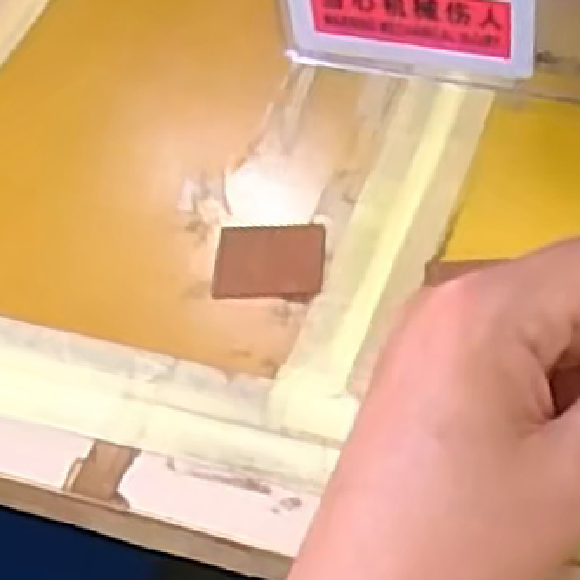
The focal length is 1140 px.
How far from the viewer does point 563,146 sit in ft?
1.402

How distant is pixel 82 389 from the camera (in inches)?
15.48

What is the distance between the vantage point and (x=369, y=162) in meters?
0.443

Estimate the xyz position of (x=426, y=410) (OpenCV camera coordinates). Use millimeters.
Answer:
(34, 31, 286)

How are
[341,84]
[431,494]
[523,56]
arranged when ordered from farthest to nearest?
[341,84] > [523,56] > [431,494]

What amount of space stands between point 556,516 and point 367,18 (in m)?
0.170

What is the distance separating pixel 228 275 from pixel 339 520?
0.145 meters

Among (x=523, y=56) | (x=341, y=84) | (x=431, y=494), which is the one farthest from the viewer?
(x=341, y=84)

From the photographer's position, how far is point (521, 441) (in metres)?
0.282

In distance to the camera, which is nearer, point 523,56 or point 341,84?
point 523,56

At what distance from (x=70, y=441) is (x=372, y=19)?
0.169m

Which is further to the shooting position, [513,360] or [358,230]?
[358,230]

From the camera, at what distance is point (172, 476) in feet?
1.222

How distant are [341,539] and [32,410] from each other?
14.6 cm

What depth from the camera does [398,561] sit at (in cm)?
27.5

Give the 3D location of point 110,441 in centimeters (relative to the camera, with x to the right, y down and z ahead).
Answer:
(-5.9, 5.0, 38.4)

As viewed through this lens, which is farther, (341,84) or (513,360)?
(341,84)

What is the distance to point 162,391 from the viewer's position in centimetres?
39.0

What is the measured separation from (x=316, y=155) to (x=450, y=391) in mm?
184

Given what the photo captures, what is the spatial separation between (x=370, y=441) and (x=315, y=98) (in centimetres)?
21.4

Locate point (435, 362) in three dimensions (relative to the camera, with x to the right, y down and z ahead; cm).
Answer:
(3.7, 1.8, 29.0)

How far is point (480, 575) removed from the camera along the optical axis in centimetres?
27.7

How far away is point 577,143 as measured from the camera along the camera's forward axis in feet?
1.399
